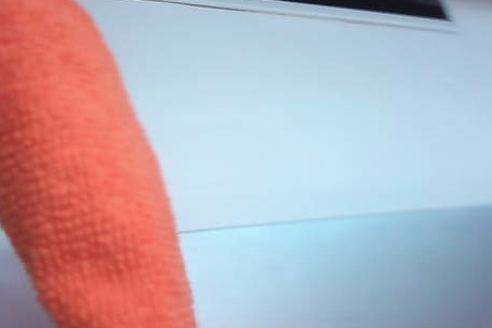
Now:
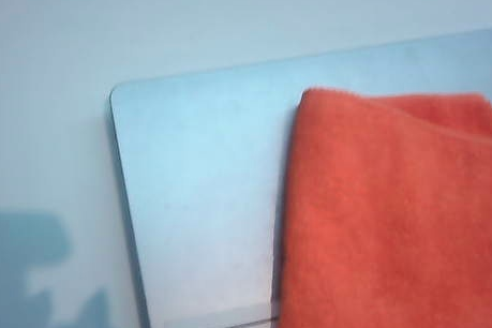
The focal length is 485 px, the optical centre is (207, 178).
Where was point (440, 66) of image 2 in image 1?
[441, 236]
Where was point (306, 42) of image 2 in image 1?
[324, 197]
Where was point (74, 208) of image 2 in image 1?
out of view
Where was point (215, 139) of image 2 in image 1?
[265, 297]
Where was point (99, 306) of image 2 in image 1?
out of view
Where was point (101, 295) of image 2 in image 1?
out of view
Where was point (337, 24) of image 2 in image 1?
[348, 182]
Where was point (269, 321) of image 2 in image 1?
out of view
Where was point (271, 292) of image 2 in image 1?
out of view
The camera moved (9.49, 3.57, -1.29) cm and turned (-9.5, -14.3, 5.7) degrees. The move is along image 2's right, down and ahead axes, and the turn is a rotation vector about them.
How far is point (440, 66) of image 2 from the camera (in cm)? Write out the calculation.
Same point in image 1: (441, 236)
Lens distortion: small
Without the rotation = (441, 236) rotated by (9.5, 14.3, -5.7) degrees = (615, 124)
Shift in x = 615 - 440 = 175 px
Pixels from centre = 615 - 207 = 408 px
Depth = (focal length · move right - pixels from centre · move ahead) / shift = (485 · 9.49 - 408 · (-1.29)) / 175 = (4602.65 - (-526.32)) / 175 = 5128.97 / 175 = 29.3 cm
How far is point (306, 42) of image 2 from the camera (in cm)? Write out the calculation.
Same point in image 1: (324, 197)
Lens distortion: small
Without the rotation = (324, 197) rotated by (9.5, 14.3, -5.7) degrees = (463, 94)
Shift in x = 463 - 306 = 157 px
Pixels from centre = 463 - 207 = 256 px
Depth = (focal length · move right - pixels from centre · move ahead) / shift = (485 · 9.49 - 256 · (-1.29)) / 157 = (4602.65 - (-330.24)) / 157 = 4932.89 / 157 = 31.4 cm
